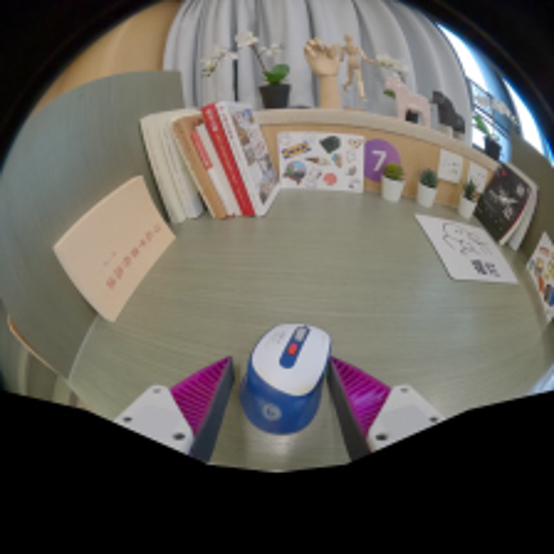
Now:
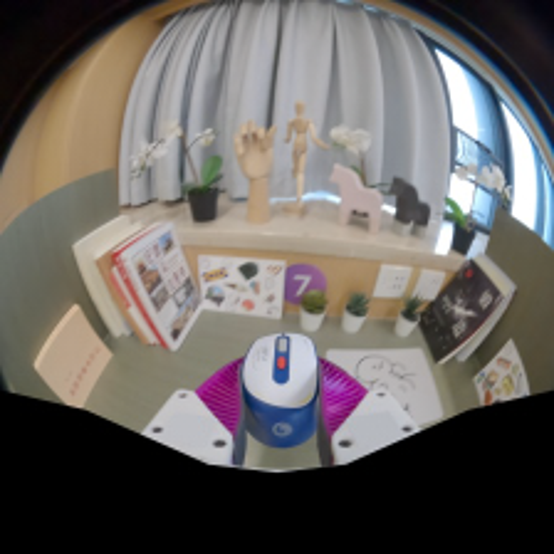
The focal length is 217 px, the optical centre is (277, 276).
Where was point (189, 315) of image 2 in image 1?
[271, 187]
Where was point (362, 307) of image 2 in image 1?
[432, 182]
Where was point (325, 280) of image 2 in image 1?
[398, 157]
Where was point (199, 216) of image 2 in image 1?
[272, 105]
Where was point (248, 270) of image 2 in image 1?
[330, 144]
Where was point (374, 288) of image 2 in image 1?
[438, 169]
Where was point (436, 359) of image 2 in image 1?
[497, 240]
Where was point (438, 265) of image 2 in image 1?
[481, 162]
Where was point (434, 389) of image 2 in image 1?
[503, 260]
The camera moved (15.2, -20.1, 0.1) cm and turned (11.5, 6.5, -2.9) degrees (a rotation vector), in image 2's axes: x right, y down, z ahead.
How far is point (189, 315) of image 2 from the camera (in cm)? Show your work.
Same point in image 1: (271, 187)
Lens distortion: too large to triangulate
Estimated depth ≈ 48.8 cm
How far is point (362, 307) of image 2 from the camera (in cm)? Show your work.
Same point in image 1: (432, 182)
Lens distortion: too large to triangulate
Estimated depth ≈ 46.5 cm
